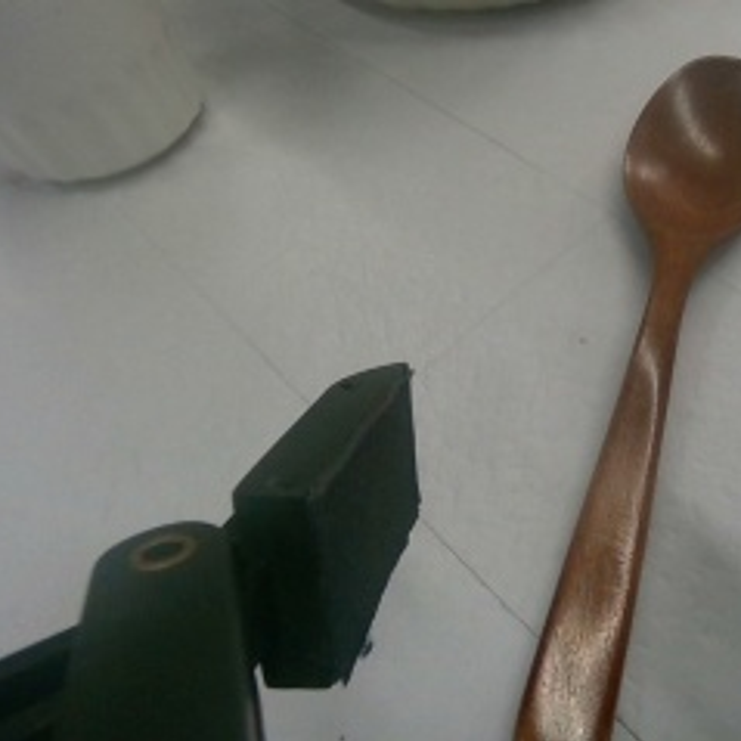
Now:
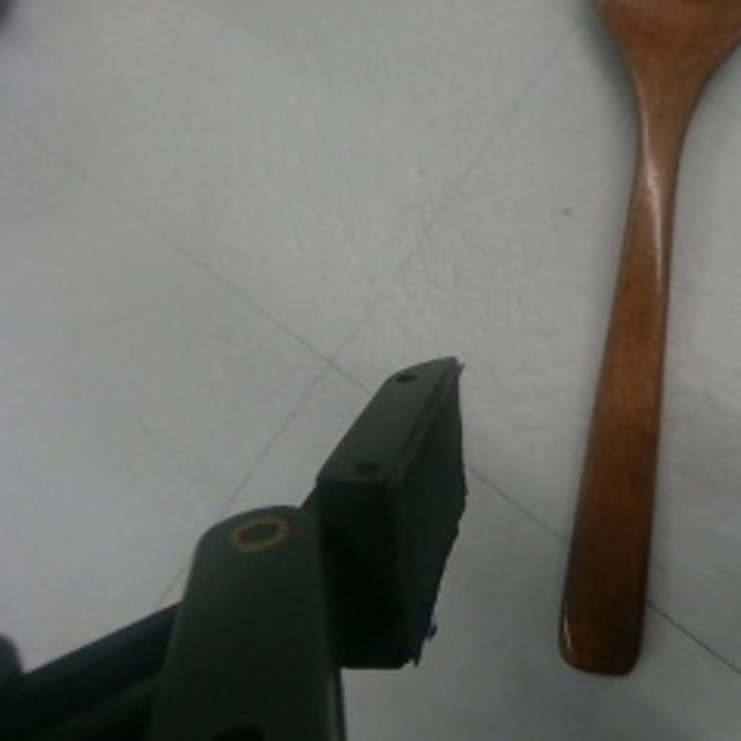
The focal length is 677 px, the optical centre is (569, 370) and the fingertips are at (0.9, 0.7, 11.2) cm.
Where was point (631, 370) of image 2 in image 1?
[625, 461]
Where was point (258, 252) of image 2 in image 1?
[303, 339]
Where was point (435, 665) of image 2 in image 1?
out of view
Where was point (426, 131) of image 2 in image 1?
[474, 270]
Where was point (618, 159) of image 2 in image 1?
[632, 307]
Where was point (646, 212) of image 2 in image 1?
[651, 332]
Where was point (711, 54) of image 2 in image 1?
[717, 234]
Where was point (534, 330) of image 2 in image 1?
[538, 431]
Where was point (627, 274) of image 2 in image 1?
[630, 383]
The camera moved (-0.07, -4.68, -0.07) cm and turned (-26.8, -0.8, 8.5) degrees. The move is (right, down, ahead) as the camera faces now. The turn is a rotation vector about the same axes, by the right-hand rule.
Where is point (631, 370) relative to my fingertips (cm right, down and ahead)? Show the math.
Same point in image 1: (625, 461)
Lens distortion: small
Corrected for the turn = (625, 461) rotated by (26.8, 0.8, -8.5) degrees = (627, 125)
Shift in y = 125 − 370 = -245 px
Pixels from centre = 125 − 370 = -245 px
Depth = (focal length × move down − pixels from centre × move ahead) / shift = (677 × (-4.68) − (-245) × (-0.07)) / (-245) = (-3168.36 − 17.15) / (-245) = -3185.51 / (-245) = 13.0 cm
Right of the camera = (x − centre x) × depth / focal length = (631 − 569) × 13.0 / 677 = 1.2 cm
Down from the camera = (y − centre y) × depth / focal length = (370 − 370) × 13.0 / 677 = 0.0 cm
From the fingertips = (right, down, depth) − fingertips = (1.2, 0.0, 13.0) − (0.9, 0.7, 11.2) = (0.3, -0.7, 1.8) cm
Between the fingers? no
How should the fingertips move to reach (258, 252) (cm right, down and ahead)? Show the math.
Same point in image 1: (303, 339)
Lens distortion: small
Corrected for the turn = (303, 339) rotated by (26.8, 0.8, -8.5) degrees = (253, 39)
Shift in y = 39 − 252 = -213 px
Pixels from centre = 39 − 370 = -331 px
Depth = (focal length × move down − pixels from centre × move ahead) / shift = (677 × (-4.68) − (-331) × (-0.07)) / (-213) = (-3168.36 − 23.17) / (-213) = -3191.53 / (-213) = 15.0 cm
Right of the camera = (x − centre x) × depth / focal length = (258 − 569) × 15.0 / 677 = -6.9 cm
Down from the camera = (y − centre y) × depth / focal length = (252 − 370) × 15.0 / 677 = -2.6 cm
From the fingertips = (right, down, depth) − fingertips = (-6.9, -2.6, 15.0) − (0.9, 0.7, 11.2) = (-7.8, -3.3, 3.8) cm
Between the fingers? no
